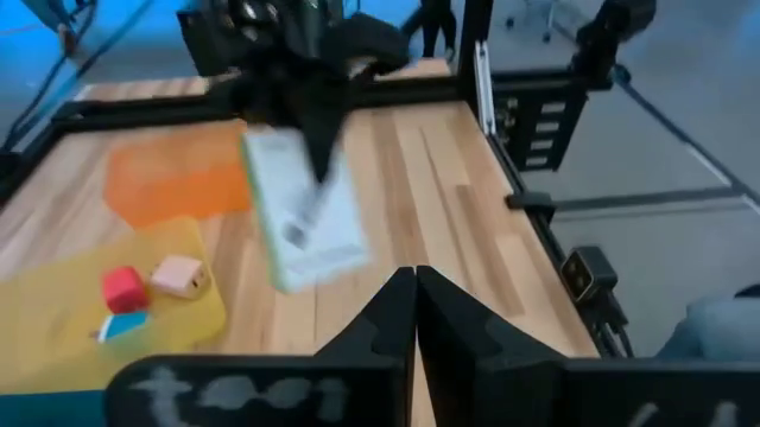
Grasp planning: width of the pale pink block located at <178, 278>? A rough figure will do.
5 cm
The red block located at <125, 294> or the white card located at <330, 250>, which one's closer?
the white card
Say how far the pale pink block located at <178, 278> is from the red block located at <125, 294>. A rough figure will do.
5 cm
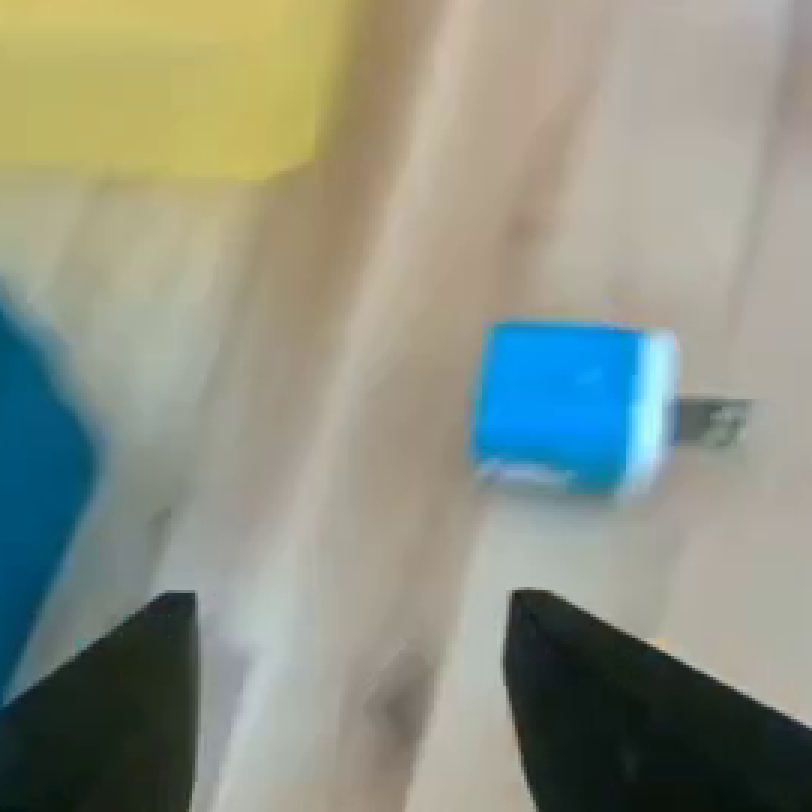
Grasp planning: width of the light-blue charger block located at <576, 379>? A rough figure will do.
4 cm
